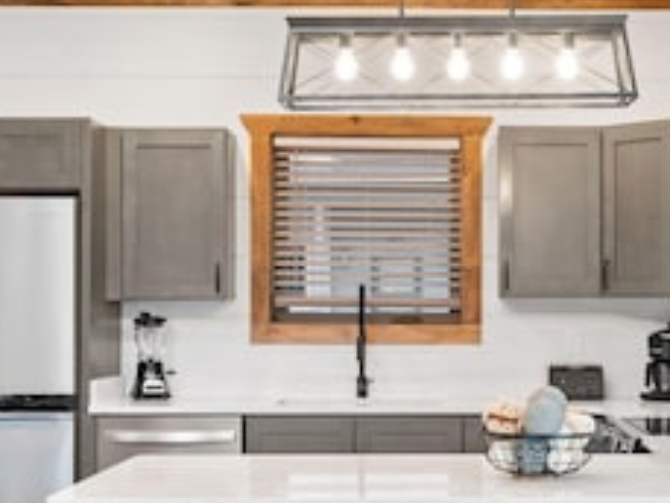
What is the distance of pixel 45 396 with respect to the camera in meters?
5.78

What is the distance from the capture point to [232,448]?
5.64m

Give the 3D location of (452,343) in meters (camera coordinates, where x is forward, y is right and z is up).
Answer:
(6.19, 0.53, -0.42)

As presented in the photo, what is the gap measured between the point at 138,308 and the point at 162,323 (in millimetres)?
164

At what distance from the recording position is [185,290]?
6.01m

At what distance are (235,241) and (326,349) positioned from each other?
0.63m

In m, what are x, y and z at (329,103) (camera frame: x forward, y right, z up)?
(3.96, -0.01, 0.42)

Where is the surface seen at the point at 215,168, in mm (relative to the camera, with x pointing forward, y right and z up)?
(6047, -508, 356)

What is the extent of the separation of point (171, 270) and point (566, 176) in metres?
1.76

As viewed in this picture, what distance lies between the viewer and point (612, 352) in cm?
612

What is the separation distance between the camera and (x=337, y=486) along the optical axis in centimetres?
314

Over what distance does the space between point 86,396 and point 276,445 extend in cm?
84

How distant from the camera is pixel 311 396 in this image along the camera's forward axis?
6.18 meters

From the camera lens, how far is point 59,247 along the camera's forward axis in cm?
582

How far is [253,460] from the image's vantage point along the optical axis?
3.71 m

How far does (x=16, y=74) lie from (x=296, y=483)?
3717 mm

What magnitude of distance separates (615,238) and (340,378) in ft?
4.57

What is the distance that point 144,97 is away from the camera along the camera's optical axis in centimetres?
634
